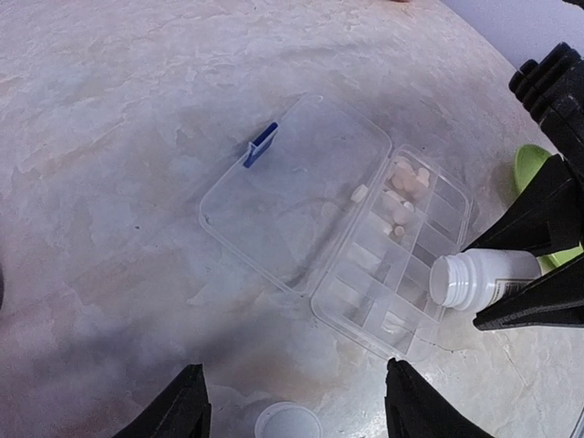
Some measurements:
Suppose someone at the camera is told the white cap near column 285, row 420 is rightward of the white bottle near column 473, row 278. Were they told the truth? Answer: no
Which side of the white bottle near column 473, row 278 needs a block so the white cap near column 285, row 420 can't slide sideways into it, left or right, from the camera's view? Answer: left
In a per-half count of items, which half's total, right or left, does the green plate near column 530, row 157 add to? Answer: right
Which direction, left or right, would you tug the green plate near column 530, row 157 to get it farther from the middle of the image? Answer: right
